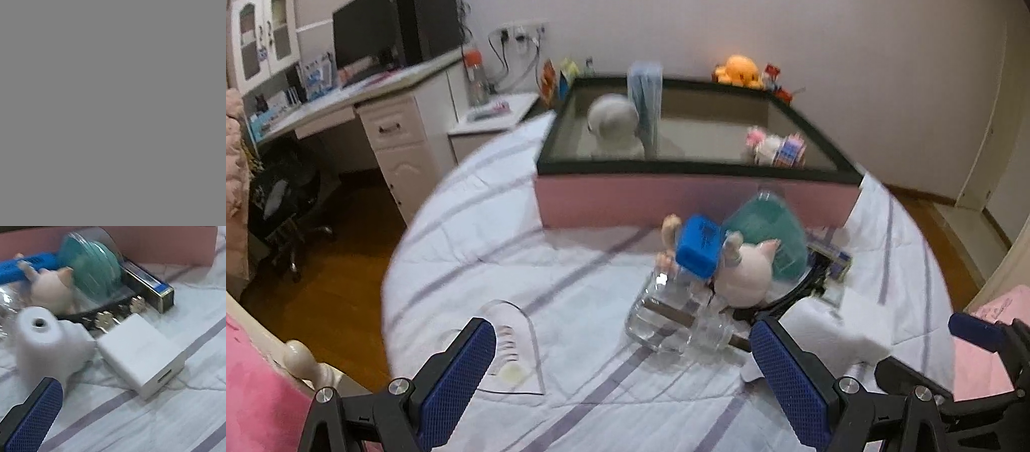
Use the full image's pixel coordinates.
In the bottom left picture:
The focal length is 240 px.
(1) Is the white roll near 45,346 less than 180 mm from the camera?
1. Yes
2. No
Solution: 1
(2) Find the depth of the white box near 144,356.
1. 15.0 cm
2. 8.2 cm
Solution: 1
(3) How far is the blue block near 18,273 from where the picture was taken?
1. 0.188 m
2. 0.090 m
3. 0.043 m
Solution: 1
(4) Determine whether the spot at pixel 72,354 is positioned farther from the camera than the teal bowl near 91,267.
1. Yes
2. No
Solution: 2
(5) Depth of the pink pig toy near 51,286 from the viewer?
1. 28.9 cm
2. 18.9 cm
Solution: 2
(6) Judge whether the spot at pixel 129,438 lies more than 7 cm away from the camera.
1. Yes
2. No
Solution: 1
